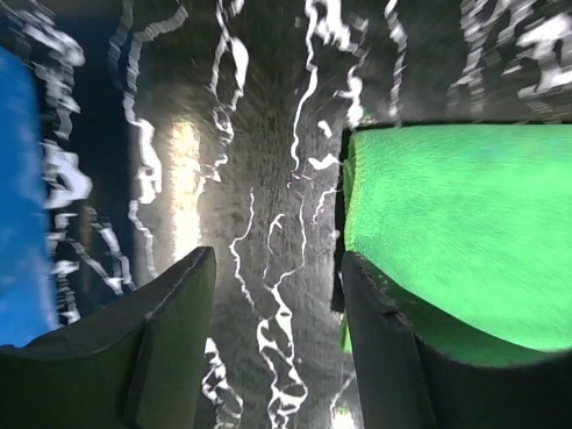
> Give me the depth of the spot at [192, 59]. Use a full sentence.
In camera coordinates, the spot at [192, 59] has a depth of 264 millimeters.
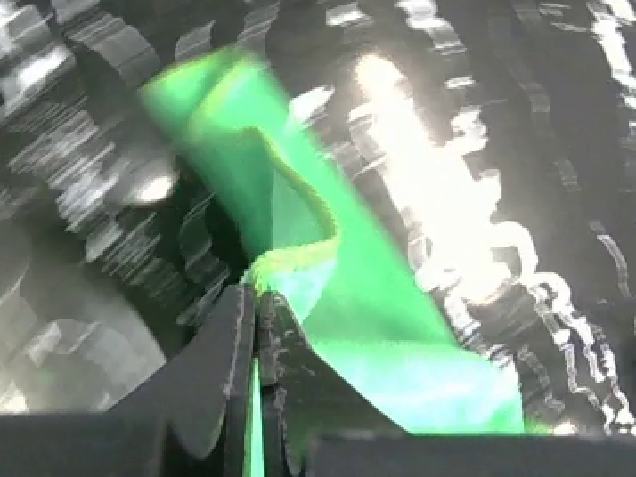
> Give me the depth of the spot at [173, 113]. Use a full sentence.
In camera coordinates, the spot at [173, 113] has a depth of 310 millimeters.
